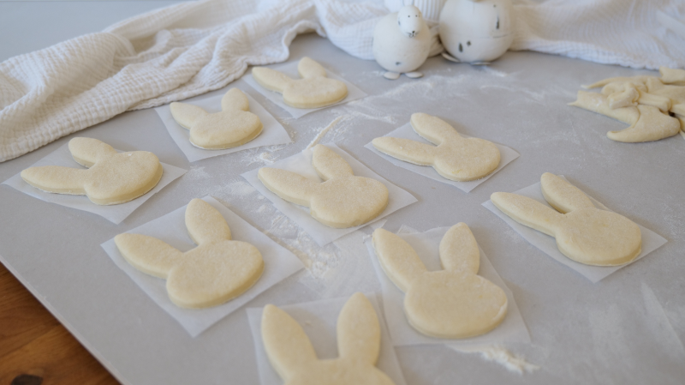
Which lies at the greater depth: the bunny ear @ 285,342 or the spot at 97,238? the spot at 97,238
Depth check: which is nearer the camera, the spot at 290,106 or the white parchment paper @ 183,243? the white parchment paper @ 183,243
i need the depth for the spot at 504,252
Roughly is fine. 43 cm
Give the depth of the bunny-shaped cookie dough @ 575,224 relative to the camera. Roughly is fine. 44 cm
70 cm: is the spot at 614,231 farther than that from the camera? no
